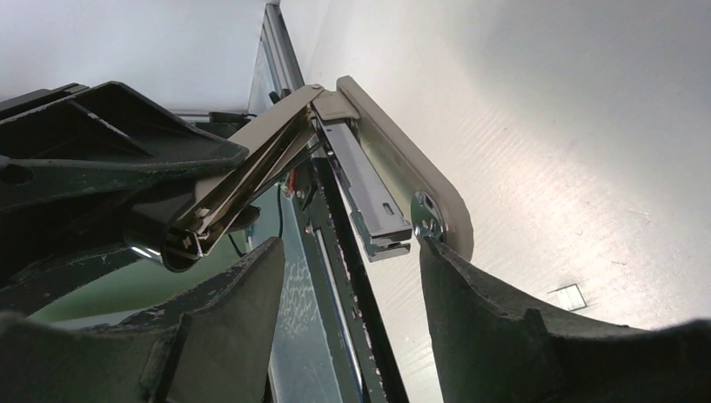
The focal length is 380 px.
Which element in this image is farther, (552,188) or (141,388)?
(552,188)

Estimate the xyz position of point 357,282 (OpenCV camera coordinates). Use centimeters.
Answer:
(0.2, 9.4, 43.8)

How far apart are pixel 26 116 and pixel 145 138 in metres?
0.042

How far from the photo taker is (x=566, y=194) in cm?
19.7

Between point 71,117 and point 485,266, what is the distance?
0.243m

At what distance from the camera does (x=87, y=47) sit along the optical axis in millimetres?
656

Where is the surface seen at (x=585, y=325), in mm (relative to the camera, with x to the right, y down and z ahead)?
(40, 22, 65)

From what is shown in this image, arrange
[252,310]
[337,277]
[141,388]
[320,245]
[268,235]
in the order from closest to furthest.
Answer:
[141,388] < [252,310] < [337,277] < [320,245] < [268,235]

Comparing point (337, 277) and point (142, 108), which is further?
point (337, 277)

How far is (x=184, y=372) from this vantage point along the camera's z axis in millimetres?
61

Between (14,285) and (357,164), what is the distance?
148mm

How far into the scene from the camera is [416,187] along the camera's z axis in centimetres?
15.2

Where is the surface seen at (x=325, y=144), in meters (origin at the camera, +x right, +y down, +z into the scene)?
(-0.015, -0.029, 0.189)

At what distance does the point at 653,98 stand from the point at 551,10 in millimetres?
74

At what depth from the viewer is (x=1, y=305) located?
15.0 centimetres

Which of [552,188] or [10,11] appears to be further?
[10,11]

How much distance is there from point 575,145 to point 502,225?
67 mm

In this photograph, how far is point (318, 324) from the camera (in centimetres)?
54.3

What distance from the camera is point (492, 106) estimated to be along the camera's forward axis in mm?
238

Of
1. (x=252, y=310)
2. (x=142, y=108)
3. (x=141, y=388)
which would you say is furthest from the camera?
(x=142, y=108)

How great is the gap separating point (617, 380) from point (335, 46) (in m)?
0.451

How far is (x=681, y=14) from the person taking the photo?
5.82 inches

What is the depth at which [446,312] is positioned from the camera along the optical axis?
0.107 metres
